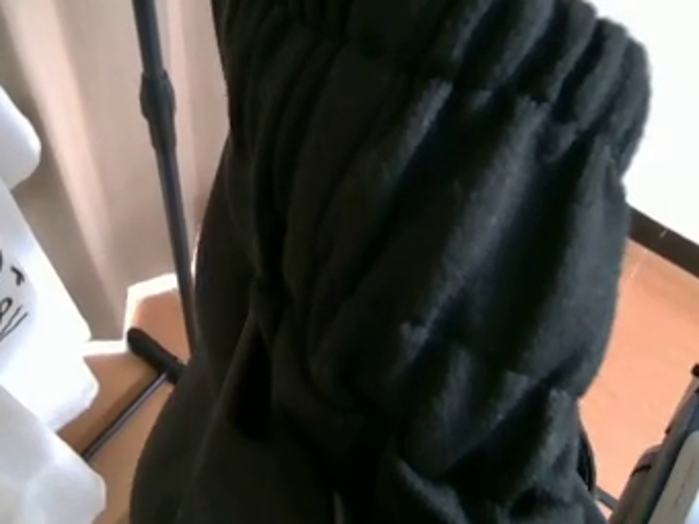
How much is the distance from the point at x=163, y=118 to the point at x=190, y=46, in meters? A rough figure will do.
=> about 0.39m
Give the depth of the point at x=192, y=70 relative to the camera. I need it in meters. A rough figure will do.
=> about 1.05m
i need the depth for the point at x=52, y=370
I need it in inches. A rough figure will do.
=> about 32in
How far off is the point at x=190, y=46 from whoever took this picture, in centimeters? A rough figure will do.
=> about 100cm
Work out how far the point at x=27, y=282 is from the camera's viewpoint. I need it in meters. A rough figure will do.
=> about 0.71m
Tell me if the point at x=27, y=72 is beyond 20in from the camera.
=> yes
